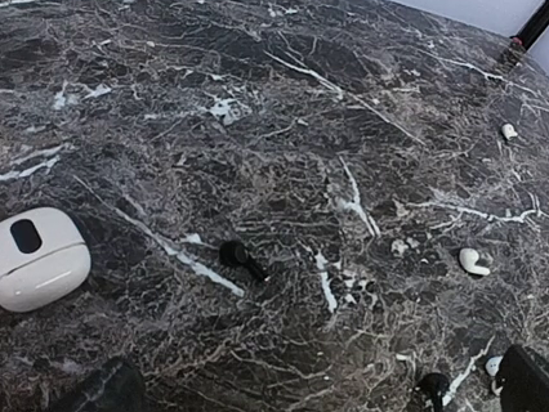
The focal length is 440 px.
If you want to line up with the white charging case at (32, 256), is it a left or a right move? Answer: left
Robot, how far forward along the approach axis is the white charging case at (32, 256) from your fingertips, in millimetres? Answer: 68 millimetres
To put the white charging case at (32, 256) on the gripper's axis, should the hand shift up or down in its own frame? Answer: down
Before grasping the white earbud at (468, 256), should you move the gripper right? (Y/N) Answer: Y
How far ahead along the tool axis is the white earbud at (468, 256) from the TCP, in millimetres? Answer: 192 millimetres
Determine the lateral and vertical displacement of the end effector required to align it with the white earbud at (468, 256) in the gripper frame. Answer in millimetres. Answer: 114 millimetres to the right, then 114 millimetres down
